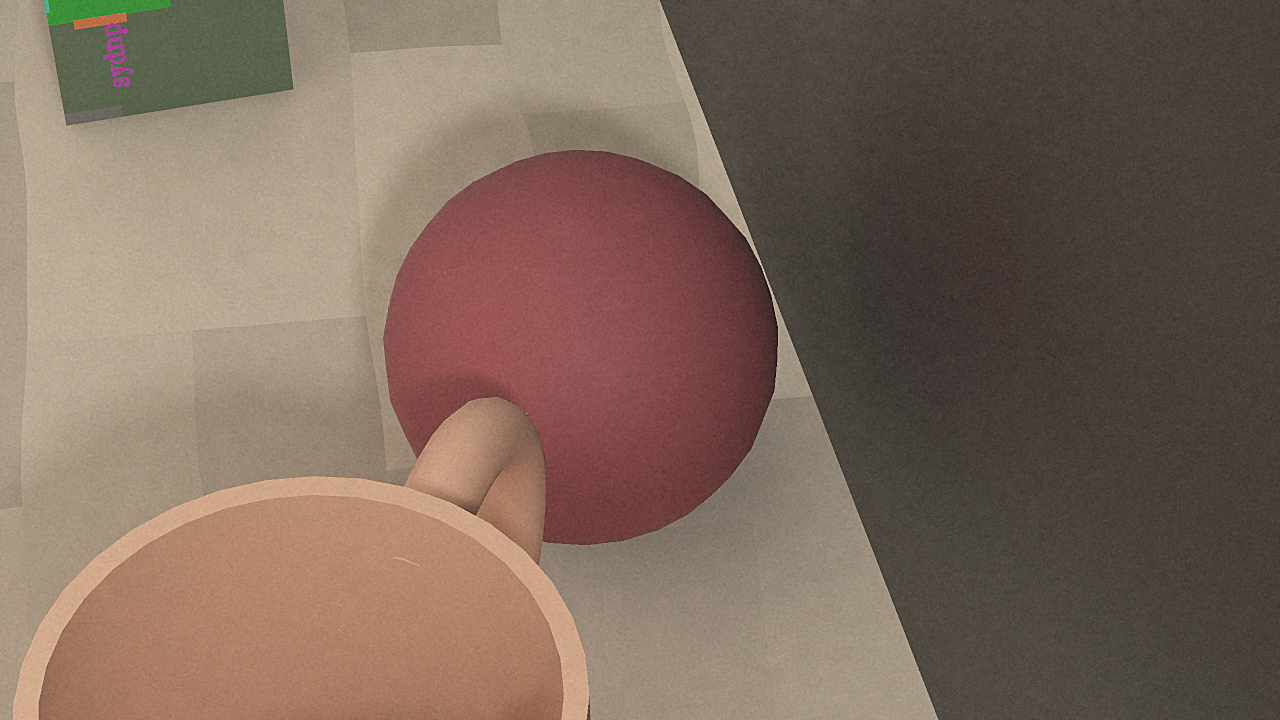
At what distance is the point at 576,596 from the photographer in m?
0.589

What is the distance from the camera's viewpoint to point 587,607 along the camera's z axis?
0.588 m

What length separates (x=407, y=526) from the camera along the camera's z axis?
50.4 cm

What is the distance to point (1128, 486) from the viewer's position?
45.0cm

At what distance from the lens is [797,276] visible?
60.6 cm

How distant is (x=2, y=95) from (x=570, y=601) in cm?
14.0

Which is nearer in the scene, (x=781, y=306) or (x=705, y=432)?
(x=705, y=432)

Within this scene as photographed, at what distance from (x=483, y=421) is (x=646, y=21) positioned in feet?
0.518

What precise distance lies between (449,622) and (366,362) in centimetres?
11.0

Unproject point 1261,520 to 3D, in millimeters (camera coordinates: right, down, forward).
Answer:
(62, 16, 405)

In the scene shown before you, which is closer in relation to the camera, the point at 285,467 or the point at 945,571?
the point at 945,571

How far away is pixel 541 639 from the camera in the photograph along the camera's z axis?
496 mm

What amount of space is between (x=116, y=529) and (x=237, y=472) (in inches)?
0.80

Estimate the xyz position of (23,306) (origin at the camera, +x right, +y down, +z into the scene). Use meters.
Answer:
(-0.096, -0.008, 0.628)

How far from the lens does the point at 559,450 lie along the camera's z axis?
55.9cm

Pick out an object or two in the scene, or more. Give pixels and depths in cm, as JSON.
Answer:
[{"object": "mug", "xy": [328, 600], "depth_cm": 51.9}]

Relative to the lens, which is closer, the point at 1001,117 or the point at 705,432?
the point at 1001,117

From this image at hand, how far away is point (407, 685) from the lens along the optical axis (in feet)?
1.742
